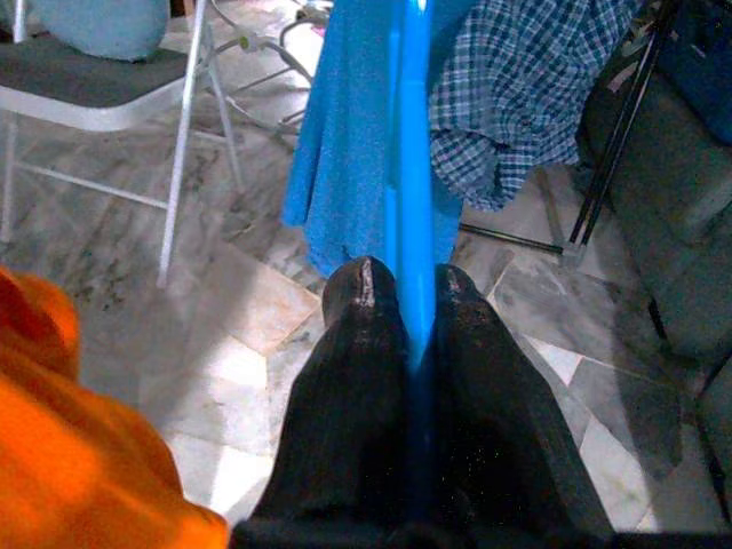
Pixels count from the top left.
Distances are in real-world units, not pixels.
I'm wondering how far the spot at column 424, row 153 is from the spot at column 235, row 416. Use a full sentence.
=> Between the spot at column 235, row 416 and the spot at column 424, row 153, the distance is 84.8cm.
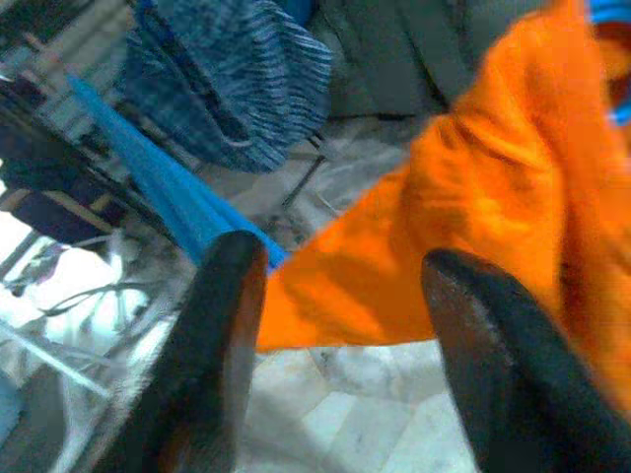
I'm wondering how far the spot at column 65, row 391 is from the spot at column 125, row 191. Use a full sentence.
=> Between the spot at column 125, row 191 and the spot at column 65, row 391, the distance is 52.1cm.
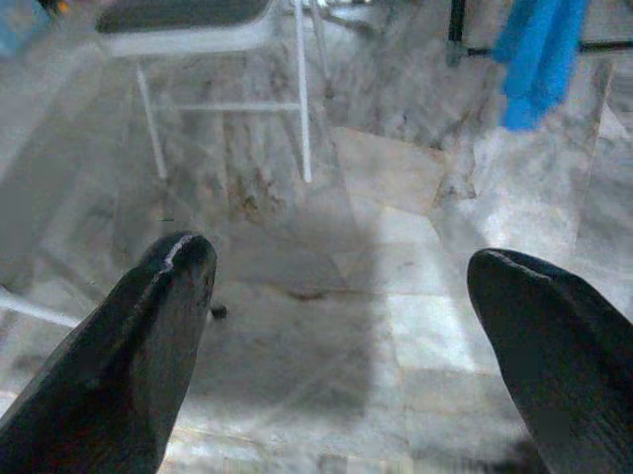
I'm wondering how far the spot at column 434, row 69 is from the spot at column 547, row 386. Use a full sentence.
=> Between the spot at column 547, row 386 and the spot at column 434, row 69, the distance is 122.0cm.
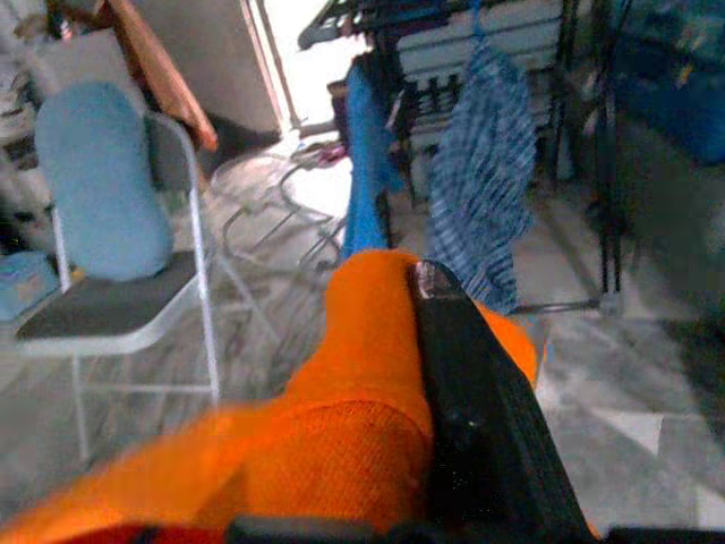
I'm wondering how far the spot at column 142, row 264 is from the spot at column 395, row 336. Use a full sentence.
=> Between the spot at column 395, row 336 and the spot at column 142, row 264, the distance is 108.1cm.
